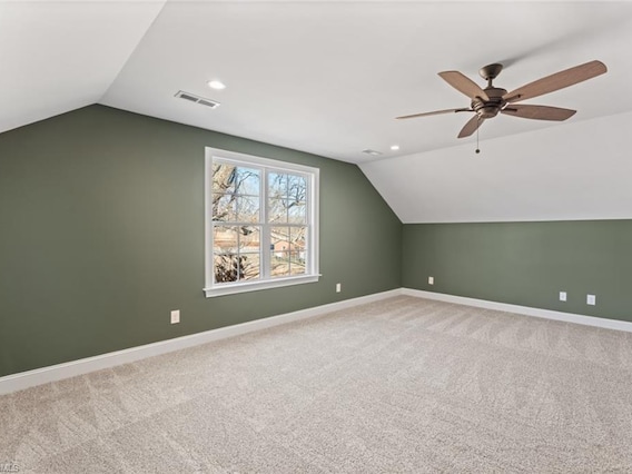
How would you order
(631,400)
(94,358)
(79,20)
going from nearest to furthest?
(79,20), (631,400), (94,358)

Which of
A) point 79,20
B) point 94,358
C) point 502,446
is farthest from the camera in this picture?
point 94,358

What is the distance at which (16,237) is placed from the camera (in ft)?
8.55

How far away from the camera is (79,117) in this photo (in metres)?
2.89

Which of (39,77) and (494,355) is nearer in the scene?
(39,77)

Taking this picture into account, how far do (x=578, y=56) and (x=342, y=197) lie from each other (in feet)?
11.3

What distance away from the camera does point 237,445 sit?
6.24 ft

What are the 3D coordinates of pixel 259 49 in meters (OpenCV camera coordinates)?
(-0.35, -1.17, 2.02)

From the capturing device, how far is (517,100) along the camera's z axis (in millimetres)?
2102

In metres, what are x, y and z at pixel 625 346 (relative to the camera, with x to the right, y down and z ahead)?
(3.39, 1.20, 3.39)

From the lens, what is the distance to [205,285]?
366cm

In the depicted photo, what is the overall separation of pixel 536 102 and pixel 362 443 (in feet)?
10.4

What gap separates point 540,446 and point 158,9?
3.15 meters

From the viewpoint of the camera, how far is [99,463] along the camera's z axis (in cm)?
178

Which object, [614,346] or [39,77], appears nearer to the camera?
[39,77]

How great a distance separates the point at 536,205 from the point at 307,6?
4371 mm

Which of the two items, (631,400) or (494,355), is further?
(494,355)

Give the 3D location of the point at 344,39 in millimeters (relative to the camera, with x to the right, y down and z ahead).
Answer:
(171, -1166, 1892)

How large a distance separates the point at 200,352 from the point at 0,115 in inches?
97.0

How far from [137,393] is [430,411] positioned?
86.2 inches

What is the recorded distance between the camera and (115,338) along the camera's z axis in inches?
121

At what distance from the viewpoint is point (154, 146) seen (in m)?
3.33

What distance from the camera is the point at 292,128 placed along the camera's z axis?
3592 mm
